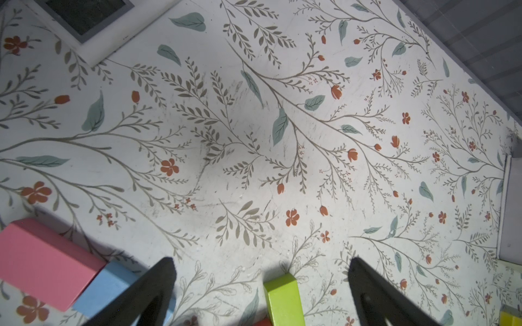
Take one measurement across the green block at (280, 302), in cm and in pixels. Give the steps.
Actual span: about 3.2 cm
Edges: (267, 305), (300, 298)
Apparent span = sqrt((300 - 267)^2 + (305 - 298)^2) = 34 px
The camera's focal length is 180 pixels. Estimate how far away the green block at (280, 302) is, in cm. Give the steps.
Distance from the camera = focal length * actual span / apparent span = 180 * 3.2 / 34 = 16.9 cm
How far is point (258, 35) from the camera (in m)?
0.20
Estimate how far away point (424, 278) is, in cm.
23.9
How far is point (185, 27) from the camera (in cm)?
17.6
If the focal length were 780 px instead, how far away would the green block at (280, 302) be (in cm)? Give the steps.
Distance from the camera = focal length * actual span / apparent span = 780 * 3.2 / 34 = 73.4 cm
